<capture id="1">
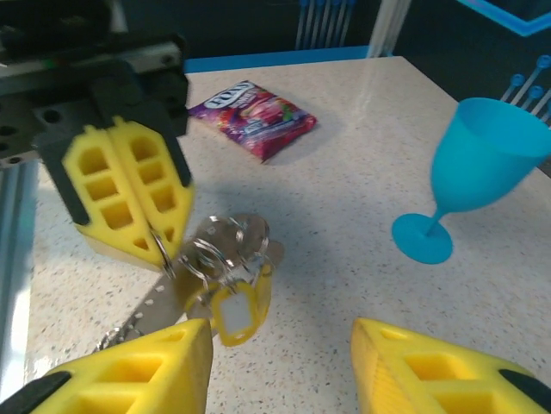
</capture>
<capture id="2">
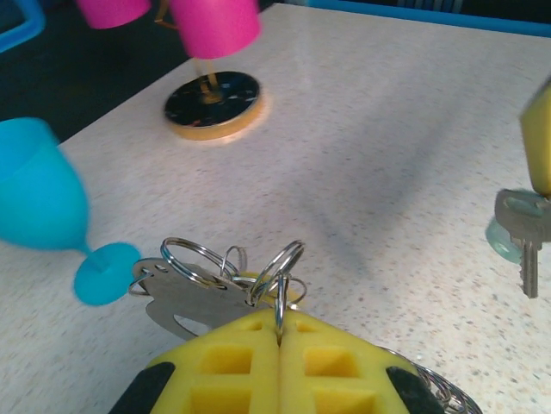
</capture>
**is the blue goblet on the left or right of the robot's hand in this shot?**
left

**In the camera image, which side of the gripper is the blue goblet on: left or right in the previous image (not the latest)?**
right

